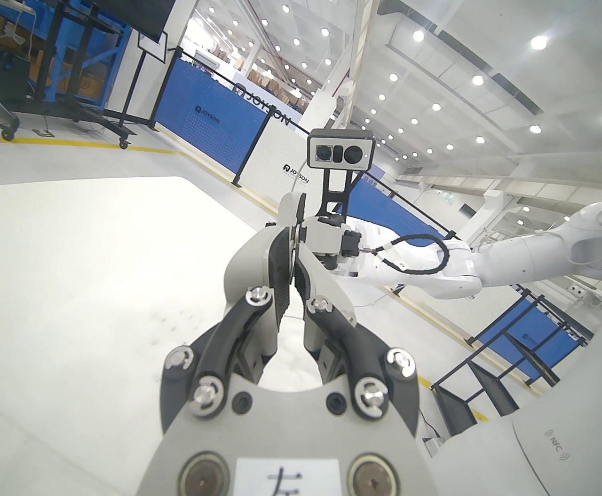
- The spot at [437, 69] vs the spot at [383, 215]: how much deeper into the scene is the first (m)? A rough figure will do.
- The difference in camera distance, the spot at [437, 69] minus the spot at [383, 215], is 0.6 m.
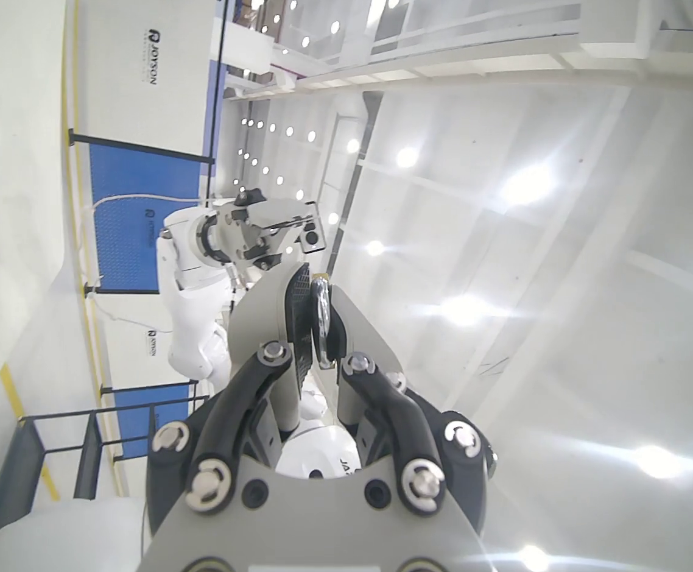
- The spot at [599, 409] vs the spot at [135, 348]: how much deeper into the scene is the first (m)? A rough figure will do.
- The difference in camera distance, the spot at [599, 409] minus the spot at [135, 348], is 1.0 m.
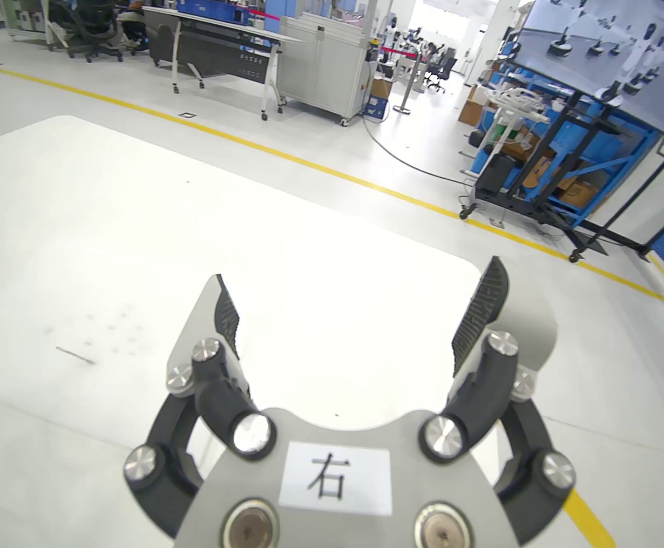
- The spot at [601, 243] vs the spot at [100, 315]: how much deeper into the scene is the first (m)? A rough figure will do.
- The difference in camera distance, the spot at [601, 243] minus the spot at [100, 315], is 1.7 m.
